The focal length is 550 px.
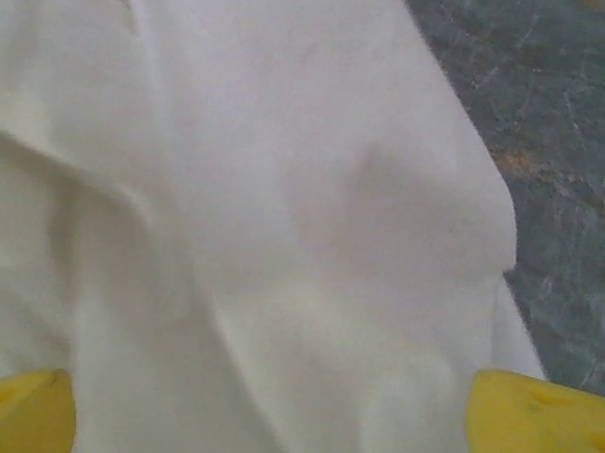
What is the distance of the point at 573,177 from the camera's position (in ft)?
0.783

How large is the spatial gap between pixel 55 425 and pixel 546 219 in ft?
0.672

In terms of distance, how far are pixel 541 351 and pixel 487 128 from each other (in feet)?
0.309

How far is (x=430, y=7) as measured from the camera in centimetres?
25.8

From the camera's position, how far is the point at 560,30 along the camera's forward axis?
0.851 ft

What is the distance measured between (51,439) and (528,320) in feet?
0.605

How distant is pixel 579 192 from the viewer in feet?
0.777

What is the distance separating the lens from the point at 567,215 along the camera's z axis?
23.4 centimetres

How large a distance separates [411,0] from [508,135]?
7.9cm

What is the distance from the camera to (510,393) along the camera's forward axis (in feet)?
0.276

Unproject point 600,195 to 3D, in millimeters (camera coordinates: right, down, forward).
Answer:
(125, -13, 237)

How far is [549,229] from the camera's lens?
0.231 m

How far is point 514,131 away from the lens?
0.243m

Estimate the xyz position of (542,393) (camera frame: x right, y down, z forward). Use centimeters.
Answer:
(3.5, 2.5, 8.5)

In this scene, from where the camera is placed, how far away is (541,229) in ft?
0.759

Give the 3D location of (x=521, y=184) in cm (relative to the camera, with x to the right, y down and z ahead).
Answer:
(9.2, -1.8, 23.6)
